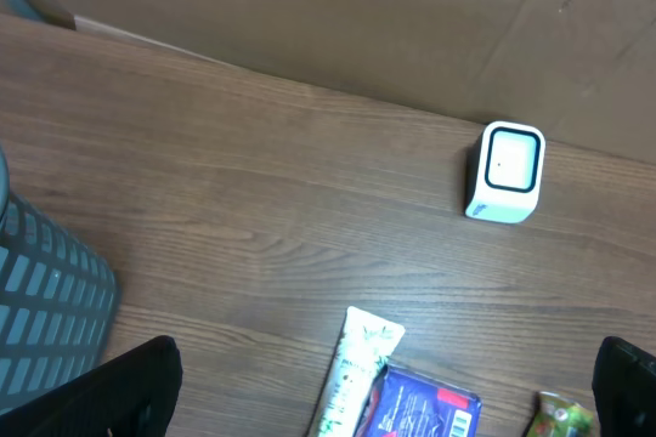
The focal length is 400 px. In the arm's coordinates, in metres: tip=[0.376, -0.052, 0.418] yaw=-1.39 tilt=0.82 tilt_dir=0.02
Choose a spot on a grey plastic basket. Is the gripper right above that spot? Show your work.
Grey plastic basket: pixel (54, 284)
Spot straight below the gripper: (322, 360)
Gap right in the picture ≈ -0.234 m
Gap up in the picture ≈ 0.057 m
Picture right, in the arm's axes = (cos(yaw), sin(yaw)) = (cos(-1.39), sin(-1.39)) = (0.180, -0.984)
Picture up, in the arm's axes = (-sin(yaw), cos(yaw)) = (0.984, 0.180)
Move = gap right × picture right + gap up × picture up = -0.234 × (0.180, -0.984) + 0.057 × (0.984, 0.180) = (0.014, 0.241) m
Goal = tip + move = (0.376, -0.052) + (0.014, 0.241) = (0.390, 0.189) m
Length of the move = √(0.014² + 0.241²) = 0.241 m
Lined up (within 0.02 m)? 0.241 ≥ 0.02, so no
